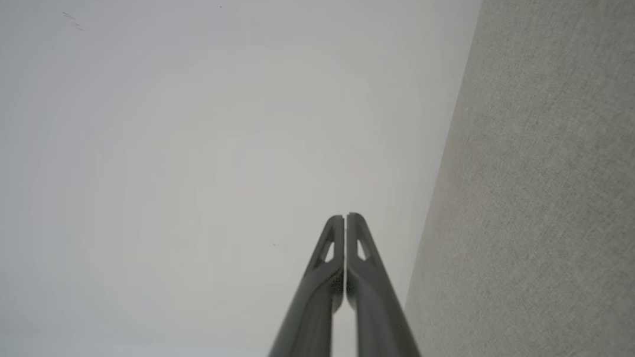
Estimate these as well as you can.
Is point (632, 300) further away from the camera than point (80, 225)?
Answer: Nope.
In three-dimensional space, how far apart are point (632, 300) and point (570, 28)? Roughly is fine. Tell me briefly.
Answer: Around 16 centimeters.
For this image, is the camera closer to point (607, 65) or not, when compared with point (191, 32)?
Answer: Yep.
For this image, determine the depth of point (570, 28). Roughly is fine. Tell me briefly.
Answer: I'd estimate 16 centimeters.
Any idea how far point (592, 42) is from point (607, 65)? Roughly is fine. Tell me briefly.
Answer: They're about 2 centimeters apart.
What depth would a depth sensor at the camera report for point (445, 249)? Roughly is fine. Tell me briefly.
Answer: Depth: 37 centimeters.
